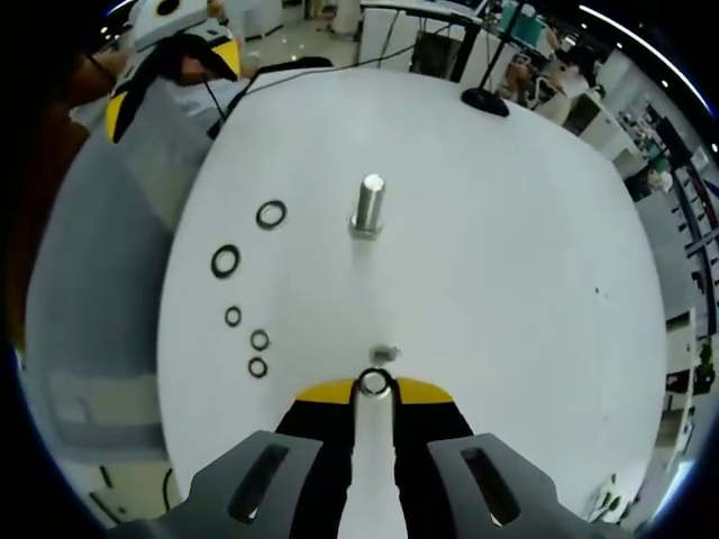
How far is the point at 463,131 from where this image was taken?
0.987ft

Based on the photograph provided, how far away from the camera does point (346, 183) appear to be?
0.800ft

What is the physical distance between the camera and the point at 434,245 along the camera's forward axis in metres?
0.229

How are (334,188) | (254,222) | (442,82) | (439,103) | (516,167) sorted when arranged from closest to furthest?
1. (254,222)
2. (334,188)
3. (516,167)
4. (439,103)
5. (442,82)

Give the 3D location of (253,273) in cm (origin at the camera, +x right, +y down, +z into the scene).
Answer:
(-10.6, -0.1, 20.4)

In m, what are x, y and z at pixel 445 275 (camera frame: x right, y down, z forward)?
(0.075, 0.001, 0.220)

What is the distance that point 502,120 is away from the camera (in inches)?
13.28

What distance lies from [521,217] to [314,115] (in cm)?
32.0

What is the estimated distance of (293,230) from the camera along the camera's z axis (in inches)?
8.70

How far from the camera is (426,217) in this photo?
239mm

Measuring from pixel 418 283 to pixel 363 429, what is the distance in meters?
0.139

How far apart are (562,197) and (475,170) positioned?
0.610 feet

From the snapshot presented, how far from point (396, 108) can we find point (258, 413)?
42.7 centimetres

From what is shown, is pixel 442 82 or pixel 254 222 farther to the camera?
pixel 442 82

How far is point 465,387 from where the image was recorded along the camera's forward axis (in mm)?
187

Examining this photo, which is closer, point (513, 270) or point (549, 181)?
point (513, 270)

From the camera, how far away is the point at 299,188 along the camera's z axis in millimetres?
238
